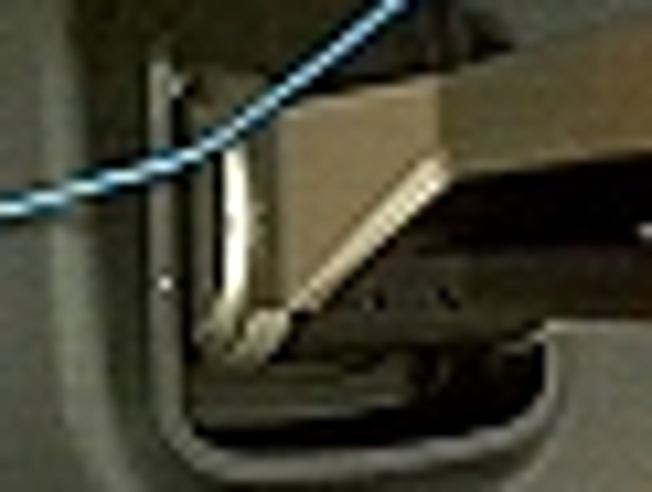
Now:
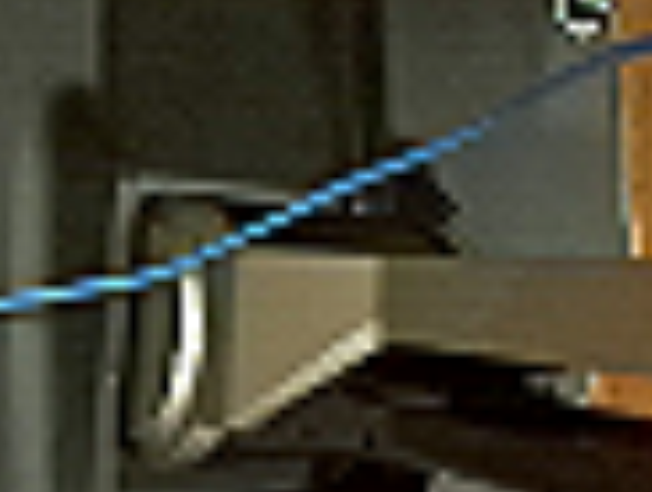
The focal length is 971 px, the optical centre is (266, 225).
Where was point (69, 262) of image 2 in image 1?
[106, 153]
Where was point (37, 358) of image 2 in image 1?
[81, 262]
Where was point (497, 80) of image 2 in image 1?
out of view
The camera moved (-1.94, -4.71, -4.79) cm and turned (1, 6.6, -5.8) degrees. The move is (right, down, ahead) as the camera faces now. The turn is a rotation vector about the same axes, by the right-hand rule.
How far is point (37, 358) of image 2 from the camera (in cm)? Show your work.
Same point in image 1: (81, 262)
Lens distortion: small
With the camera's turn undone = (81, 262) rotated by (-1, -6.6, 5.8) degrees = (-42, 255)
Parallax in y = 255 - 358 = -103 px
Pixels from centre = 255 - 225 = 30 px
Depth = (focal length * move down - pixels from centre * move ahead) / parallax = (971 * (-4.71) - 30 * (-4.79)) / (-103) = (-4573.41 - (-143.7)) / (-103) = -4429.71 / (-103) = 43.0 cm
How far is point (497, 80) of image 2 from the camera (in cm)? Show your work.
Same point in image 1: out of view, so can't triangulate
Depth by eye: about 64.7 cm
